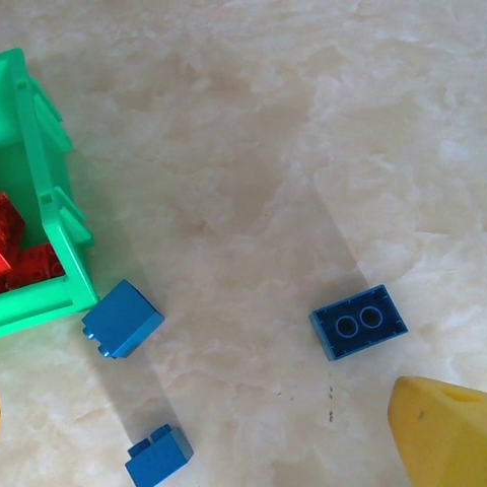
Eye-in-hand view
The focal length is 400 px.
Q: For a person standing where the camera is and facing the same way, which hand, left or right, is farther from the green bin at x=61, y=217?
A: right
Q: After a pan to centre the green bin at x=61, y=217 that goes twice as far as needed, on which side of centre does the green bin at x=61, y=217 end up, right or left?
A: right
